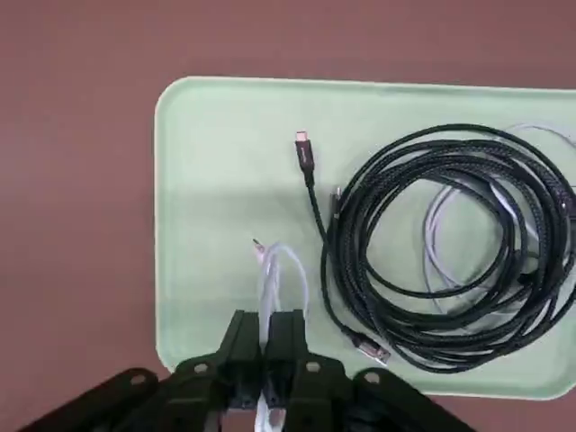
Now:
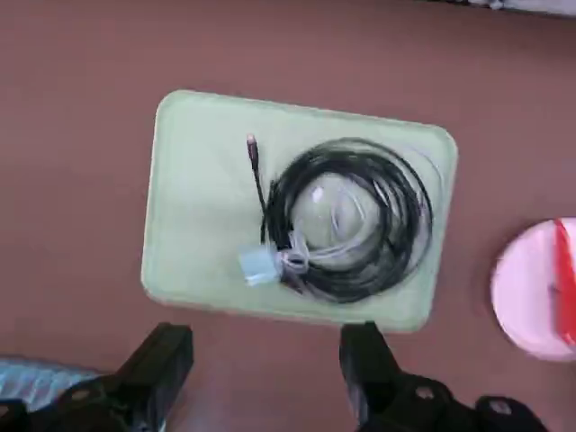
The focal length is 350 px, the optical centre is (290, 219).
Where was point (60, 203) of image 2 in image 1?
[35, 253]
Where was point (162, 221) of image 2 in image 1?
[178, 268]
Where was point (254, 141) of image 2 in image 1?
[306, 141]
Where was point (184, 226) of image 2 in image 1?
[209, 272]
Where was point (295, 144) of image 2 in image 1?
[365, 138]
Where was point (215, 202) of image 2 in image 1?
[252, 235]
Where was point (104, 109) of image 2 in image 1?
[81, 112]
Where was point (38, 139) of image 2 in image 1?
out of view
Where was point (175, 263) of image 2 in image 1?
[201, 325]
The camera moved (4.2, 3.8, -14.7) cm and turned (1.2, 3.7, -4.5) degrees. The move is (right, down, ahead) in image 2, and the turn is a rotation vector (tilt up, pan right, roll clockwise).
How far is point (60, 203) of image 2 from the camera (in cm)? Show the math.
Match in image 1: (35, 253)
Lens distortion: small
Corrected for the turn = (35, 253) rotated by (-1.2, -3.7, 4.5) degrees = (-4, 240)
Parallax in x = -4 − 60 = -64 px
Pixels from centre = -4 − 290 = -294 px
Depth = (focal length × move right − pixels from centre × move ahead) / parallax = (350 × 4.2 − (-294) × (-14.7)) / (-64) = (1470 − 4321.8) / (-64) = -2851.8 / (-64) = 44.6 cm
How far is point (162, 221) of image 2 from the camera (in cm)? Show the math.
Match in image 1: (178, 268)
Lens distortion: small
Corrected for the turn = (178, 268) rotated by (-1.2, -3.7, 4.5) degrees = (148, 267)
Parallax in y = 267 − 221 = 46 px
Pixels from centre = 267 − 219 = 48 px
Depth = (focal length × move down − pixels from centre × move ahead) / parallax = (350 × 3.8 − 48 × (-14.7)) / 46 = (1330 − (-705.6)) / 46 = 2035.6 / 46 = 44.3 cm
